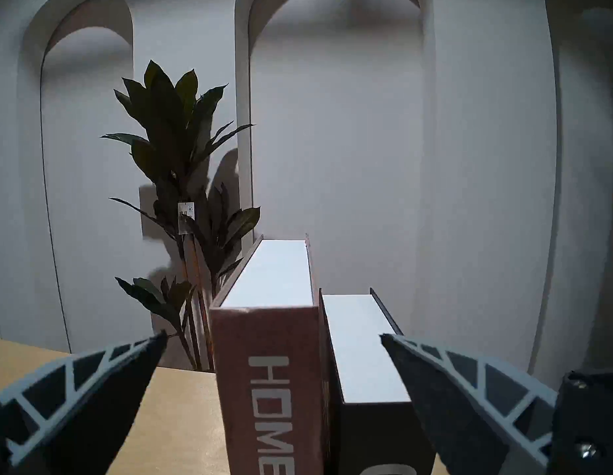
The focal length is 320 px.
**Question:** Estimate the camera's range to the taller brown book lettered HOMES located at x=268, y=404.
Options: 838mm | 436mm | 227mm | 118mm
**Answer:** 118mm

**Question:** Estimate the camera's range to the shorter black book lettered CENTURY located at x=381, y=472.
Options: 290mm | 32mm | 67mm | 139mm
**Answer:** 139mm

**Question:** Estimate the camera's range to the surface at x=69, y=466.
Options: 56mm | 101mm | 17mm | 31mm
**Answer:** 56mm

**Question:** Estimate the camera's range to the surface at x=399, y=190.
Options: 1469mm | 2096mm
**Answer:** 1469mm

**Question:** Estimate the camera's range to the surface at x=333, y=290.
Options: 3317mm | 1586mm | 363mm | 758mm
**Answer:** 1586mm

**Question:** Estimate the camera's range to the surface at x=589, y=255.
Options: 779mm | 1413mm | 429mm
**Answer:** 1413mm

